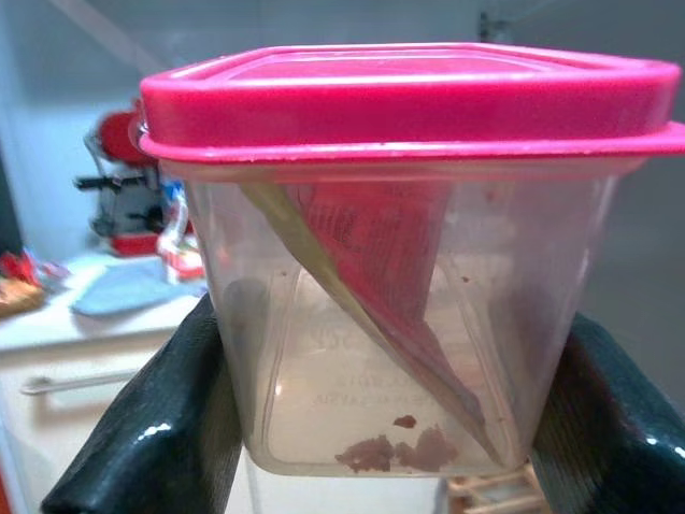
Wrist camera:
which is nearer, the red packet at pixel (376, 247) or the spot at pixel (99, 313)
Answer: the red packet at pixel (376, 247)
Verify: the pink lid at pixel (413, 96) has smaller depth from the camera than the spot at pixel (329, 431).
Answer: yes
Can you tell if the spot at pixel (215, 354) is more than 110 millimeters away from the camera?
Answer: no
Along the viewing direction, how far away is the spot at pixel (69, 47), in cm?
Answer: around 91.3 centimeters
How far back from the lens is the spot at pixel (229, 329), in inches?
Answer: around 2.6 inches
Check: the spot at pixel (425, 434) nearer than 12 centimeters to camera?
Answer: yes
